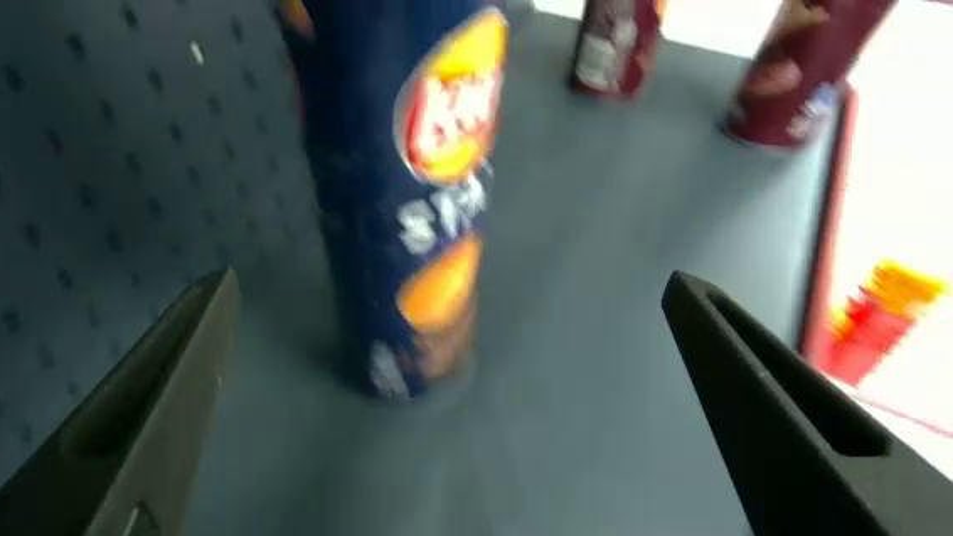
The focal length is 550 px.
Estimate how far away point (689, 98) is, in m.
0.454
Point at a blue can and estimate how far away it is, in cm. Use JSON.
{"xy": [398, 59], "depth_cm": 13.9}
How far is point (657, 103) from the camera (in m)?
0.454
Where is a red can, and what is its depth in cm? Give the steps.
Location: (820, 32)
Edges: (764, 40), (842, 84)
Apparent size = √((842 - 764)² + (84 - 40)²) = 90 px
Real size ≈ 5.7 cm
Distance from the camera = focal length · real size / apparent size = 550 · 5.7 / 90 = 34.8 cm
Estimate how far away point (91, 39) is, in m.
0.204
